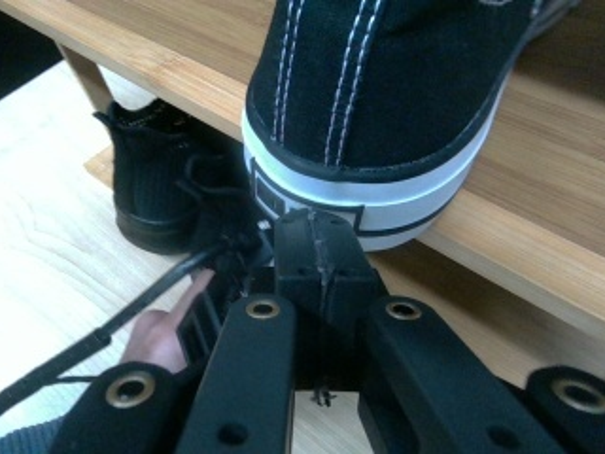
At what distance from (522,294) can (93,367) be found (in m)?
0.286

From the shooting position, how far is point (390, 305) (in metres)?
0.077

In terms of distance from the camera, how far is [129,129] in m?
0.241

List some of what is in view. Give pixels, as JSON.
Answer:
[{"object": "white heel band", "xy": [360, 203]}]

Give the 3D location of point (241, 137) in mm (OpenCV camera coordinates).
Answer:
(-24, -35, 159)

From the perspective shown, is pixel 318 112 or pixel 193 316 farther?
pixel 193 316

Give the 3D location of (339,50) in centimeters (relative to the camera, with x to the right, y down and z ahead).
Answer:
(0.9, -4.3, 10.0)

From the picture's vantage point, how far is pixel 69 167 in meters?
0.395

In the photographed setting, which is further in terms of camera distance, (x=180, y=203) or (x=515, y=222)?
(x=180, y=203)

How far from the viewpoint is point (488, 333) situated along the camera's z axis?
0.992 ft

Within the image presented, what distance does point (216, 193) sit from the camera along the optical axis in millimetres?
211

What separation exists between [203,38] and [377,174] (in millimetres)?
128

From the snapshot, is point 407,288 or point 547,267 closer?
point 547,267

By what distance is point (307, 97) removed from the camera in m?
0.110

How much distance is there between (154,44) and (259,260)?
112mm

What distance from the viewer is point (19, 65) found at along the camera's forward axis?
0.520 meters

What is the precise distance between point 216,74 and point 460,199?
0.109m

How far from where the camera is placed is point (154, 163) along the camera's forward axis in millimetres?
268
